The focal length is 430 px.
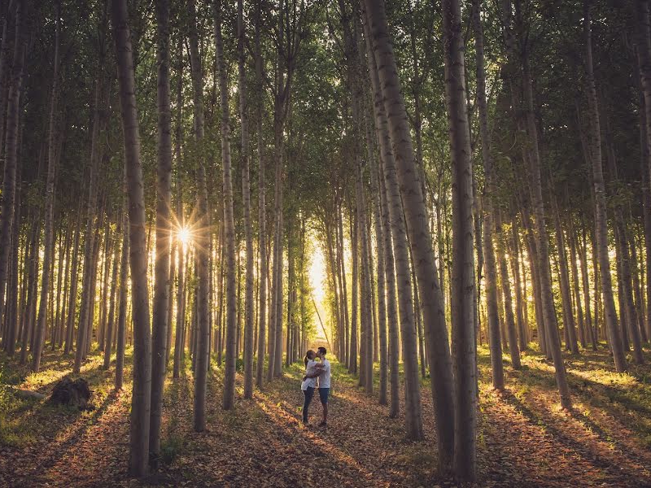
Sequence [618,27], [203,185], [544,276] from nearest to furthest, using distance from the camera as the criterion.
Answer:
[203,185] → [544,276] → [618,27]

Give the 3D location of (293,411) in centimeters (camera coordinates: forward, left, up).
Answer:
(1208, 92, -477)

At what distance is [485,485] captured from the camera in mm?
5524

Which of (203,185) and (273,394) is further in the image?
(273,394)

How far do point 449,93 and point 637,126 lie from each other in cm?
1596

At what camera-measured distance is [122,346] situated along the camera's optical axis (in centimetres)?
1251

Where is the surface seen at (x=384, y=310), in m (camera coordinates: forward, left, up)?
(12.51, -1.72, -1.94)

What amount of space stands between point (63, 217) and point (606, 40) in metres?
27.8

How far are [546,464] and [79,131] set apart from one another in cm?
2134

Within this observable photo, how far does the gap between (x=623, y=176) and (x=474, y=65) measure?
34.3ft

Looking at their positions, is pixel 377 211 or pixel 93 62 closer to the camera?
pixel 377 211

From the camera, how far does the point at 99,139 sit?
13754mm

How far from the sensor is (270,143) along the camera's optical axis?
68.0 feet

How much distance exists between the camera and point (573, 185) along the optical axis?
22.9 m

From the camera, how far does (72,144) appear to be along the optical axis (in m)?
19.8

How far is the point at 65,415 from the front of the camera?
9231 mm

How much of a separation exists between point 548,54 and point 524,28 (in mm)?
6718

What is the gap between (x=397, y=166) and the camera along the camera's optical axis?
236 inches

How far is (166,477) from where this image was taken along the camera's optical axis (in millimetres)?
5889

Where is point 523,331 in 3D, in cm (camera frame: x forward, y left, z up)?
(2814, -1292, -571)

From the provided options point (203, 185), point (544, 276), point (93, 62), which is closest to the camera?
point (203, 185)

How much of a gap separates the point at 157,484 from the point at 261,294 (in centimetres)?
1013

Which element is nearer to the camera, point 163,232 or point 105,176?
point 163,232
